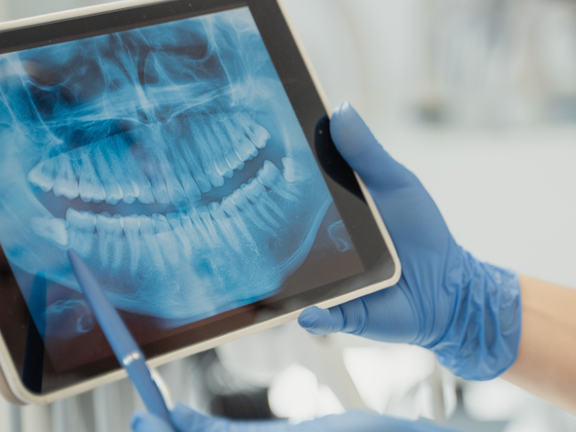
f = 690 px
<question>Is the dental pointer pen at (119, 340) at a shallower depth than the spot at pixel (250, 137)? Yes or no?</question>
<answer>yes</answer>
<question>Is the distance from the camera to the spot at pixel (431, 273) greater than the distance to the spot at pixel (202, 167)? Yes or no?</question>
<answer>yes</answer>
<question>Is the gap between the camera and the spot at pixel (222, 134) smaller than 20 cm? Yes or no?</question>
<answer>no</answer>
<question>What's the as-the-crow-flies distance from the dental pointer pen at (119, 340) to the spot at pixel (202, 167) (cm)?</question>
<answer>11.2 cm</answer>
